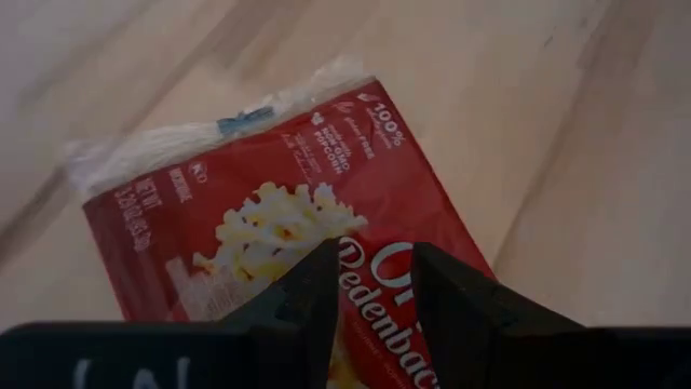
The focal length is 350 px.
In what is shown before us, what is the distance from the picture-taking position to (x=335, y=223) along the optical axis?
0.101 meters

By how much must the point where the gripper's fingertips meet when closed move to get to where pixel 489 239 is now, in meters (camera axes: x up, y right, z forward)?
(0.005, 0.039, 0.012)

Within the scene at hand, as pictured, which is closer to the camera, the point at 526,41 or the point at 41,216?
the point at 41,216

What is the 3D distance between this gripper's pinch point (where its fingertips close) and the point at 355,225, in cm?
1.6

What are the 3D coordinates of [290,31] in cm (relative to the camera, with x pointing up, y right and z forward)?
(6.0, -2.1, 12.6)

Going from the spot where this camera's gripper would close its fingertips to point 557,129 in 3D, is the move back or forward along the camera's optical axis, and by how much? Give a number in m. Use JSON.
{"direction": "forward", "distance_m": 0.027}

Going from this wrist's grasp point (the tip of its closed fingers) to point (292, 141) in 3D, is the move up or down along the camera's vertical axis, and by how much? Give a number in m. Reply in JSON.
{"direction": "up", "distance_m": 0.036}

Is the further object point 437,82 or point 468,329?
point 437,82

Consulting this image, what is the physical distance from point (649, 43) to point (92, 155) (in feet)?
0.744

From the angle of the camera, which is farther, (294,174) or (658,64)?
(658,64)

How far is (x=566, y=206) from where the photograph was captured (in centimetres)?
12.9

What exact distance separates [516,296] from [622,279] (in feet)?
0.295

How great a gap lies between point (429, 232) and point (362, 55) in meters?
0.070

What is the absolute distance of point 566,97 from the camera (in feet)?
0.464

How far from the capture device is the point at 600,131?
140 mm

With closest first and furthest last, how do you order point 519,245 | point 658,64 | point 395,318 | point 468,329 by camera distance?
point 468,329
point 395,318
point 519,245
point 658,64

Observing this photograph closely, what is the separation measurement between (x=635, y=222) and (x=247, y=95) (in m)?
0.152

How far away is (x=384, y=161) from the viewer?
0.108 m

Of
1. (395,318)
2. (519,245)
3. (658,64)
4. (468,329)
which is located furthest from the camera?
(658,64)

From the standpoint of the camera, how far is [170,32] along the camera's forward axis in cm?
11.8

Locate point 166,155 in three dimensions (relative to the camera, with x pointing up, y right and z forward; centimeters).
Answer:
(1.3, -5.3, 10.2)

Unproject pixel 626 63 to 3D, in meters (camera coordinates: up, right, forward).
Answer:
(0.059, 0.122, 0.151)

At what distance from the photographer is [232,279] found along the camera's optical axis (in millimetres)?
96

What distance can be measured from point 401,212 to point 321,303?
41mm

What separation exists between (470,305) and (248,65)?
0.103 meters

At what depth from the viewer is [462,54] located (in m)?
0.137

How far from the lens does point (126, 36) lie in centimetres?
11.5
